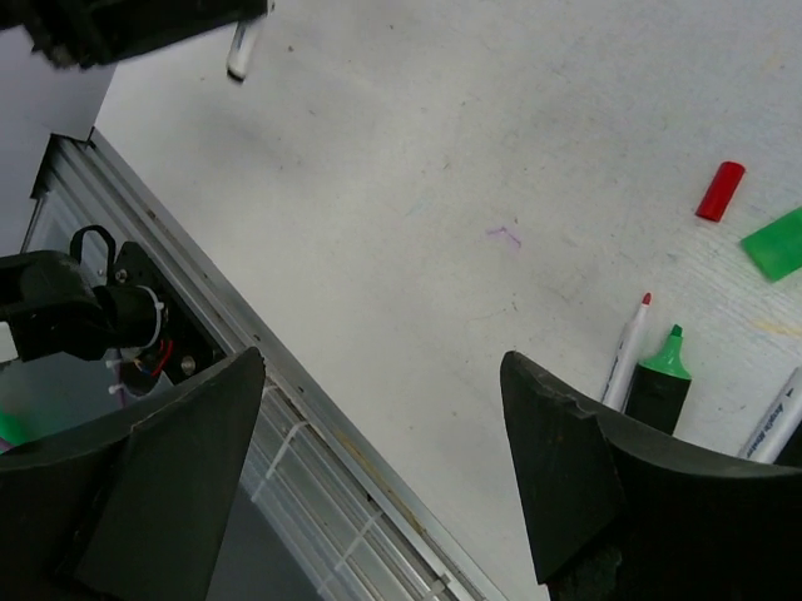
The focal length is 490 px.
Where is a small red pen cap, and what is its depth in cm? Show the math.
Pixel: (722, 188)
Edges: (707, 218), (736, 162)
Span in pixels = √((736 - 707)² + (218 - 162)²) = 63 px
Real span ≈ 3.2 cm
Depth = focal length · real span / span in pixels = 490 · 3.2 / 63 = 24.9 cm
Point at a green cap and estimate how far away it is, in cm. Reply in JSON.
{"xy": [772, 247], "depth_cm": 24.6}
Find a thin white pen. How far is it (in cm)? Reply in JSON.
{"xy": [619, 372], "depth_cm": 28.9}
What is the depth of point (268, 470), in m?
0.44
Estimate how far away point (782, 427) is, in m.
0.24
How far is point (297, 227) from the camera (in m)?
0.43
